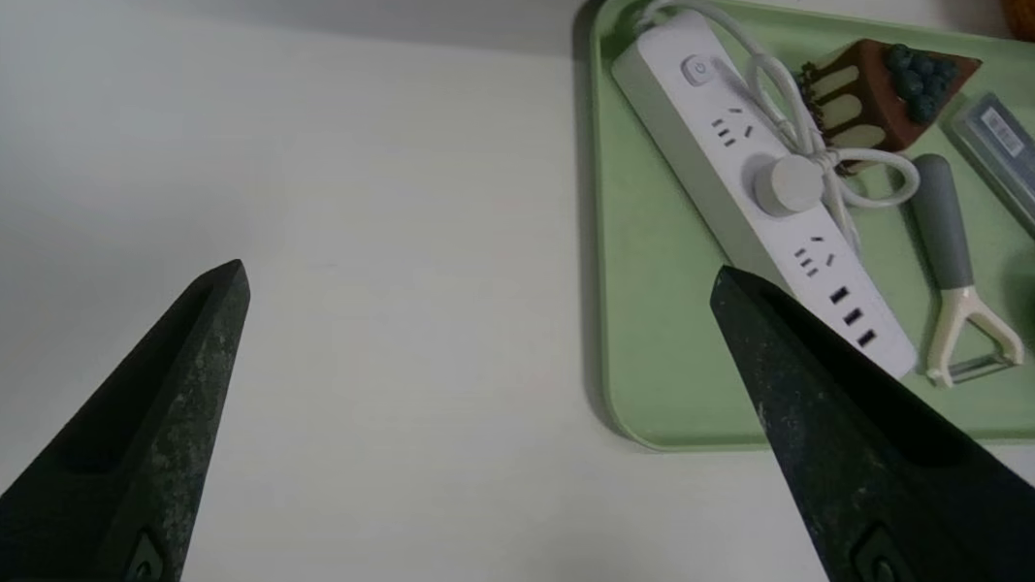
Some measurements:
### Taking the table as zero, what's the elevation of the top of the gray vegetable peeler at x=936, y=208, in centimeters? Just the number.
2.3

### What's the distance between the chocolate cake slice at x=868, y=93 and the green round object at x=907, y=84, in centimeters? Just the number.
1.9

